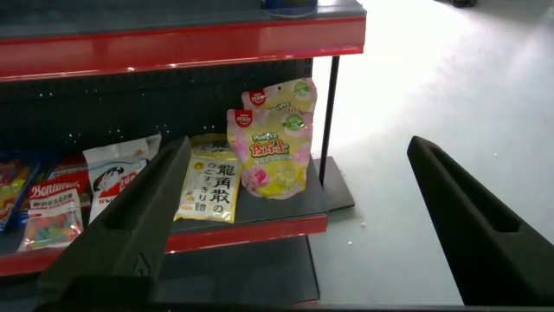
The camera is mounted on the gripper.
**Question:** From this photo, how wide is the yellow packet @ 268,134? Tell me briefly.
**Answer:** From the image, the width of the yellow packet @ 268,134 is estimated at 6.1 inches.

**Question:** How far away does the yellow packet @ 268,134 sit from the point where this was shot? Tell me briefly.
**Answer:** From where the picture was taken, the yellow packet @ 268,134 is about 22.2 inches away.

